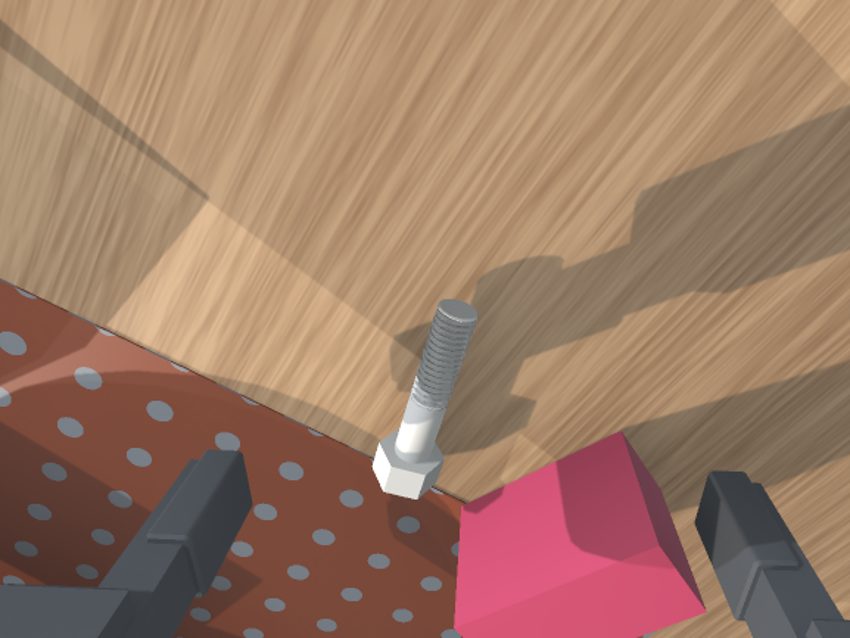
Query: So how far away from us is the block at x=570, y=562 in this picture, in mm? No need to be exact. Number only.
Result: 102
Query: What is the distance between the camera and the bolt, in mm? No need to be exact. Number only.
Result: 108
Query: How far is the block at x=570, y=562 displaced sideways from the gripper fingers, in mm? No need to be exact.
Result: right: 18
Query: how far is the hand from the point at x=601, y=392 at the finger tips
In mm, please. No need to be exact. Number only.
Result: 34
